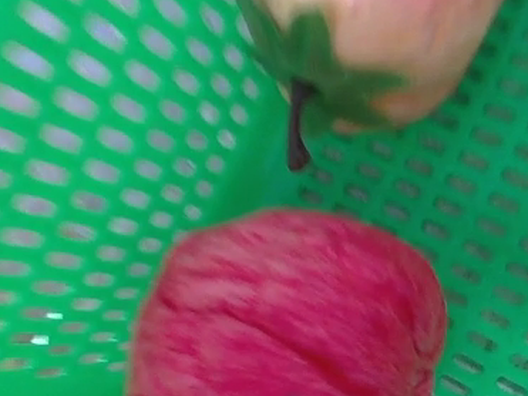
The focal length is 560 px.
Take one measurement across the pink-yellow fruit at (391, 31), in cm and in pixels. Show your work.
True size ≈ 4.8 cm
Endpoints: (249, 31), (487, 31)
Size in pixels = 487 − 249 = 238 px
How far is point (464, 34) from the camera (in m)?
0.101
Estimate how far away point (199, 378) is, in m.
0.106
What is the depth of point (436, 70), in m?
0.106
